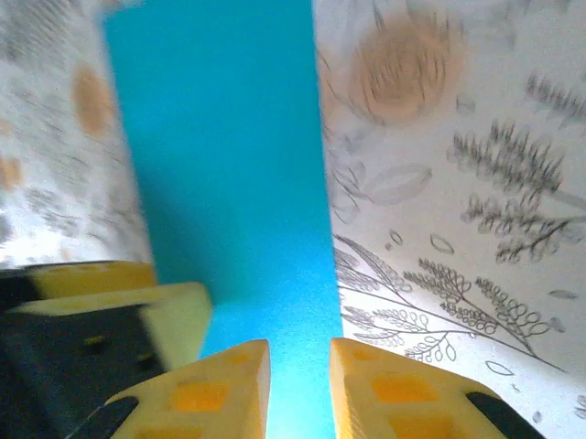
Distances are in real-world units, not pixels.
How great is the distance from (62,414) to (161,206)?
0.284 feet

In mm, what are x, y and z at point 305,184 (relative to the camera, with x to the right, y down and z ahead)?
(3, -12, 121)

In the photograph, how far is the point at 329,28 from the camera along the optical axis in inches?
4.12

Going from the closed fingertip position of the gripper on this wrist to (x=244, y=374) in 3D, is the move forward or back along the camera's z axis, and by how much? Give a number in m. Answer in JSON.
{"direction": "back", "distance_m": 0.023}

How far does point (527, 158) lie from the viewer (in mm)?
82

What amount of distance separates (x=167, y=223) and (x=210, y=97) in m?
0.06

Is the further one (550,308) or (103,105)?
(103,105)

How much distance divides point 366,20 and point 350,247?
0.07 metres

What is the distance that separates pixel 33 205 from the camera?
311mm

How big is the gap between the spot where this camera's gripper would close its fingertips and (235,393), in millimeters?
31

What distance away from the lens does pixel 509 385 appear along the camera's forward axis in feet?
0.31

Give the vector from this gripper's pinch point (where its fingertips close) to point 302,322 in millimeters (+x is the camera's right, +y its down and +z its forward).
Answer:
(1, 3, 41)

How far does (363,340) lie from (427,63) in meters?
0.09

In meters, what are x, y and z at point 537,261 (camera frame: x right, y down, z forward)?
(0.058, 0.010, 0.085)

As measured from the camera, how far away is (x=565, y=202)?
0.260 feet

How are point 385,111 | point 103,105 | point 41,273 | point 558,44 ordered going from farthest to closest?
point 103,105
point 41,273
point 385,111
point 558,44

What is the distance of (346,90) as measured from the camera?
106 mm

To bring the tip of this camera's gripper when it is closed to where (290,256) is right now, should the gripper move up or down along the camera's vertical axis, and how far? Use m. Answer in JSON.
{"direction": "up", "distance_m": 0.022}

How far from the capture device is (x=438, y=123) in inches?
3.63

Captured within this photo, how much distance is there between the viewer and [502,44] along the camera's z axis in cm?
8.0

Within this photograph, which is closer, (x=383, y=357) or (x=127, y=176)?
(x=383, y=357)

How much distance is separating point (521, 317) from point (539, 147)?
0.140 feet

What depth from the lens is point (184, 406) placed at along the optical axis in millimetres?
69

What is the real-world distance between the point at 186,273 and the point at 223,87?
82mm

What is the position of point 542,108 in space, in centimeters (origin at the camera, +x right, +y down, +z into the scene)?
(5.5, -2.5, 7.8)

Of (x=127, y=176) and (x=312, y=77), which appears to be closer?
(x=312, y=77)

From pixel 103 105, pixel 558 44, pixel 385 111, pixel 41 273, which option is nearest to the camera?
pixel 558 44
